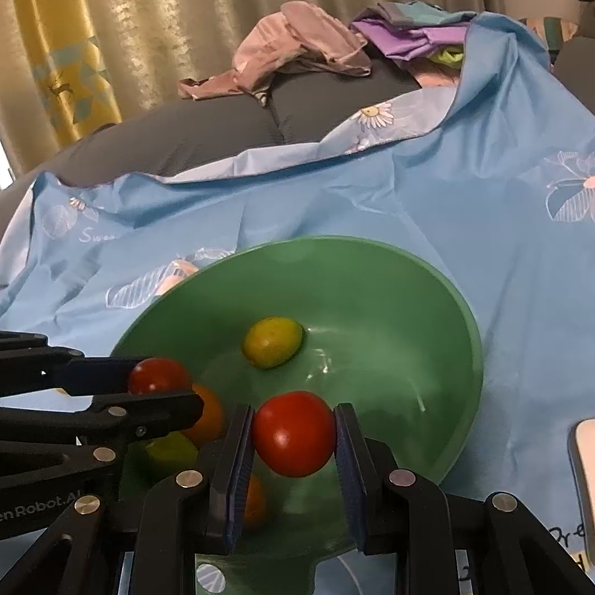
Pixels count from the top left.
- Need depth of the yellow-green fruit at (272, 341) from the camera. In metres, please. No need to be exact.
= 0.24
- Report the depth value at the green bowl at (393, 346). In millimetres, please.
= 223
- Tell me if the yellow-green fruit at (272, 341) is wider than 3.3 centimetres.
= yes
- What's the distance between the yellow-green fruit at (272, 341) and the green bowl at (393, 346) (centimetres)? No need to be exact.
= 8
